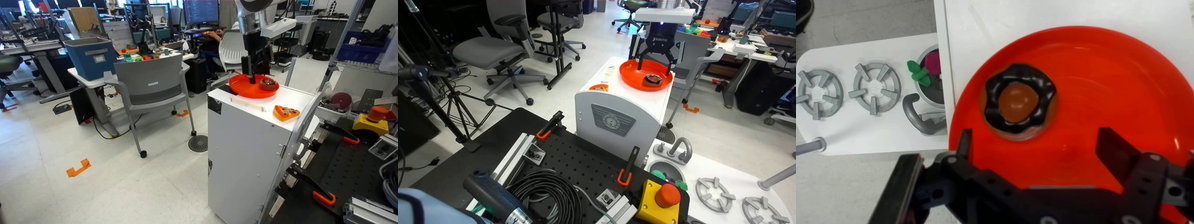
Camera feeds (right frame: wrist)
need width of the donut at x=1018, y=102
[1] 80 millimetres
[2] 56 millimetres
2

